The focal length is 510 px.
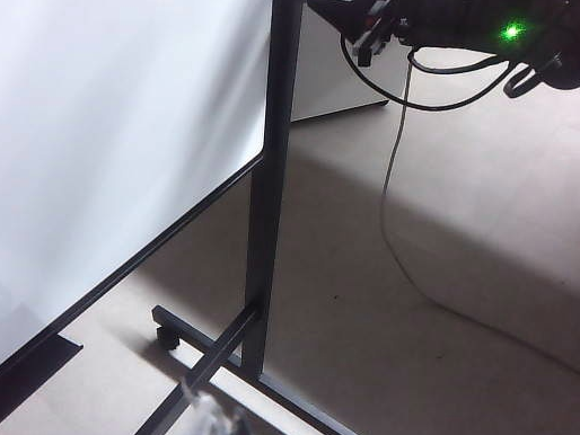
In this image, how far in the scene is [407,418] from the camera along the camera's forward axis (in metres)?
1.10

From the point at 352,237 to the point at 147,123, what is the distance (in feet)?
3.62

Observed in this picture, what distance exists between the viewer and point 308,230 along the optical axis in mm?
1469

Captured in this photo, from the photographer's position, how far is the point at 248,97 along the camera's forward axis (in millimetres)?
534

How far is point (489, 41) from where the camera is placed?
0.43m

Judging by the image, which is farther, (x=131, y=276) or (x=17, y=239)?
(x=131, y=276)

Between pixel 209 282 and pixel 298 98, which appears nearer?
pixel 209 282

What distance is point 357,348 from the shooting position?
3.959 ft

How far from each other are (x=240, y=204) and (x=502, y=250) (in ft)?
2.51

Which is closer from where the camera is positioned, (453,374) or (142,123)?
(142,123)

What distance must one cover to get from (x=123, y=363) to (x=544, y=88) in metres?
1.97

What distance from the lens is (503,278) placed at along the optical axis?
1.40m

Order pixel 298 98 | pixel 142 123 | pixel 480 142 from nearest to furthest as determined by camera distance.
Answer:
1. pixel 142 123
2. pixel 298 98
3. pixel 480 142

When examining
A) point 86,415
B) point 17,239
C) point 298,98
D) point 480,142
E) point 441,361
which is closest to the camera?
point 17,239

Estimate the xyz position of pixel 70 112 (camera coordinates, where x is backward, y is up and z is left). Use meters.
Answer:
(-0.338, 0.070, 0.146)

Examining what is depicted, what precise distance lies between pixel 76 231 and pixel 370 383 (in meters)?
0.90

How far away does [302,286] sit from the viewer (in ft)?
4.34

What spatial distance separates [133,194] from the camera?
43.6 centimetres

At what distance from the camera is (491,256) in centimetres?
145.8

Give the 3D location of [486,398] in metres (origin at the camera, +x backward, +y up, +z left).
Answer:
(-1.149, -0.401, -0.435)

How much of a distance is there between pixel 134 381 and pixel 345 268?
60.2 centimetres

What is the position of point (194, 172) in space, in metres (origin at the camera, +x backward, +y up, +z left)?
(-0.505, 0.044, 0.095)

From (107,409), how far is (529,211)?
51.77 inches
